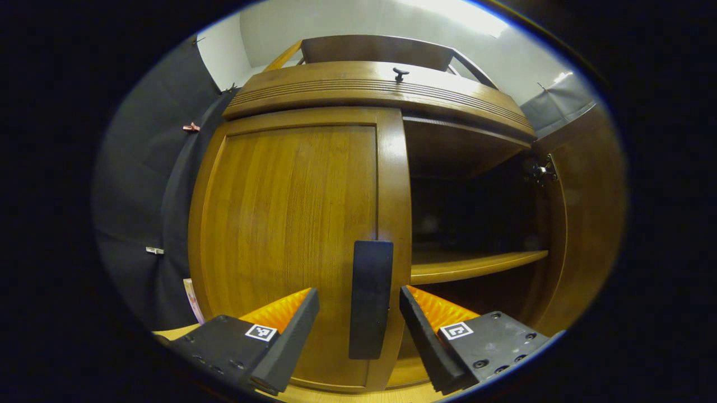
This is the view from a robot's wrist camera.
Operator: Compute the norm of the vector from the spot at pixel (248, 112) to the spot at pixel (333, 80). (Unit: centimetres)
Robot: About 13.3 cm.
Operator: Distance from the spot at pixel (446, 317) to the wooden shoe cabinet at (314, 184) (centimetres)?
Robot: About 16.8 cm.
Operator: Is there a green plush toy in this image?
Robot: No.
